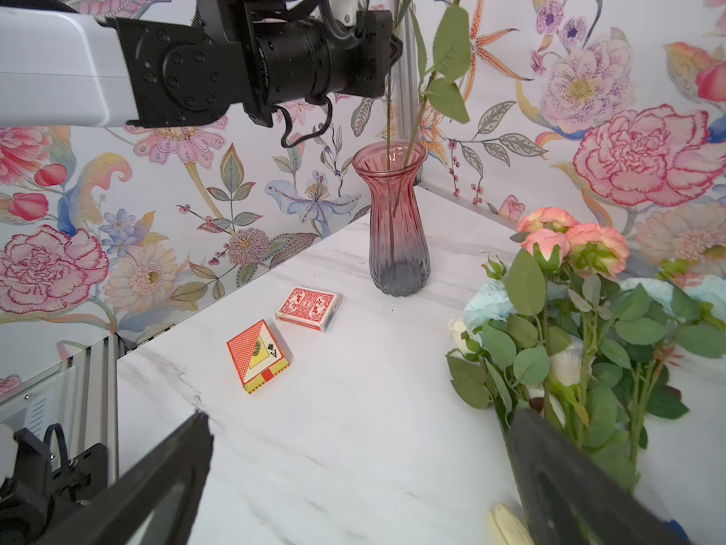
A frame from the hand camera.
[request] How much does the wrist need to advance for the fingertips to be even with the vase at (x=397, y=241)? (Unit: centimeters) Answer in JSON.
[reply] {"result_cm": 35}
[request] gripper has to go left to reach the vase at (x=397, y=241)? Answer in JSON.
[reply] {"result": false}
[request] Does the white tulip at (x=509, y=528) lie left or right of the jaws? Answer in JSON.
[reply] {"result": "right"}
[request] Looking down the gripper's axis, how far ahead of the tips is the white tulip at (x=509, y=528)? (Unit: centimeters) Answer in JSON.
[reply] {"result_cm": 8}
